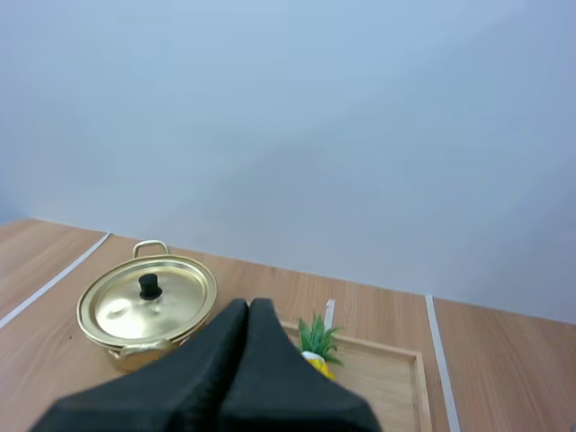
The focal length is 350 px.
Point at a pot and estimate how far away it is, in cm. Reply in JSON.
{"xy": [140, 310], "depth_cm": 42.6}
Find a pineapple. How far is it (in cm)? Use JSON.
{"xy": [317, 344], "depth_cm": 42.7}
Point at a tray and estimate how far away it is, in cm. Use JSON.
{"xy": [384, 373], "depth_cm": 45.4}
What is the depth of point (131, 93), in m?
0.532
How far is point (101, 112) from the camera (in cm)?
56.0
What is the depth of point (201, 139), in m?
0.548
